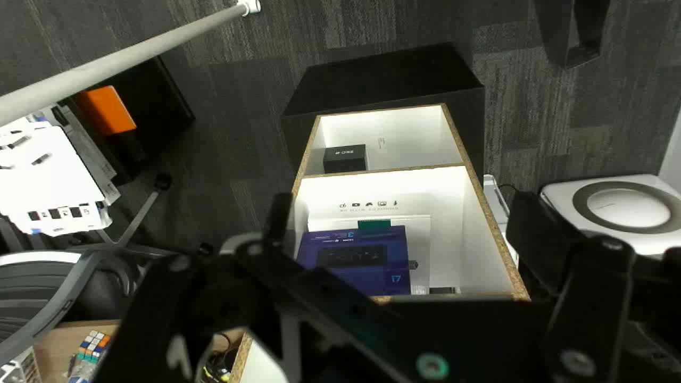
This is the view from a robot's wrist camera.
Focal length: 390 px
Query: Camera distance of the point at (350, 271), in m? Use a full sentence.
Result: Along the camera's viewing axis, the point at (350, 271) is 0.58m out.
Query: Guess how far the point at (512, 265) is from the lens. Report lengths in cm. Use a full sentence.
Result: In this image, the depth of the point at (512, 265) is roughly 41cm.
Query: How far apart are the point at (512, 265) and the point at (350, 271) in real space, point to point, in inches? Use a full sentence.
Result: From the point at (512, 265) to the point at (350, 271) it is 10in.
